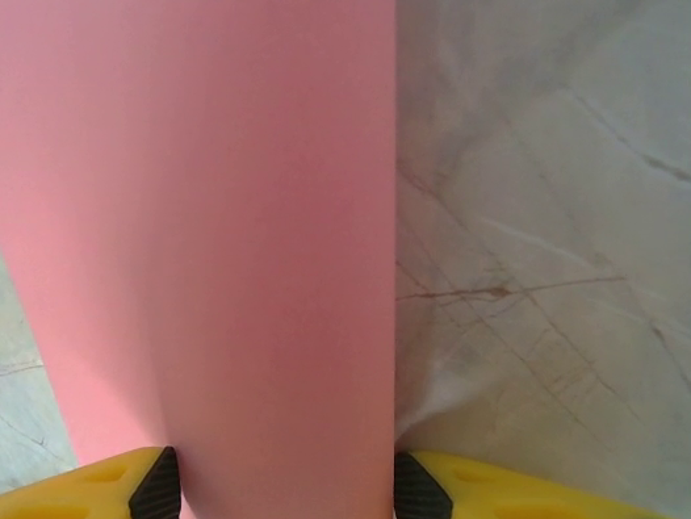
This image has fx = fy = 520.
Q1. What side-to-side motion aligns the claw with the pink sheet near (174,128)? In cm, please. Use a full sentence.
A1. Relative to the jaws, the side-to-side position of the pink sheet near (174,128) is 1.7 centimetres left.

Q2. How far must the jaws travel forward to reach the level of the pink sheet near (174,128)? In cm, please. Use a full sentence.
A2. The along-axis distance from the fingertips to the pink sheet near (174,128) works out to 0.6 centimetres.

